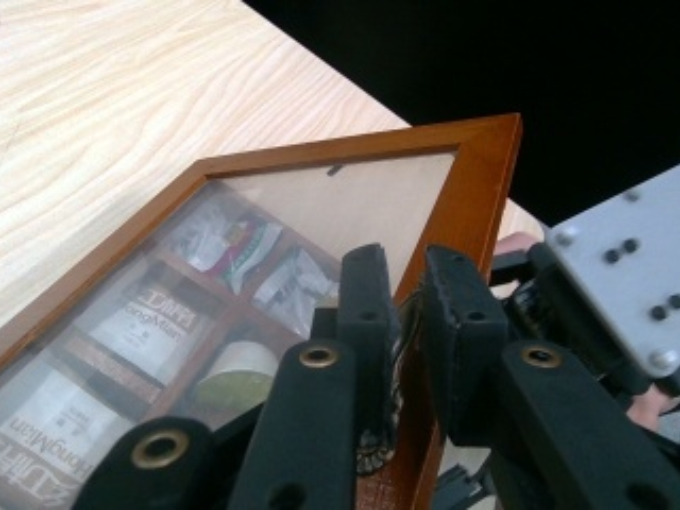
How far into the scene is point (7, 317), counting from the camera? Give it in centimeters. 25.5 cm
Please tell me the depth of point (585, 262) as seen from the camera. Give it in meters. 0.142 m
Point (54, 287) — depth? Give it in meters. 0.233 m
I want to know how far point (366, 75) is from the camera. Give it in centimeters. 82.1 cm
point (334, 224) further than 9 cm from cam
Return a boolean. true
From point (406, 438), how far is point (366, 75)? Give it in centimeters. 81.1 cm
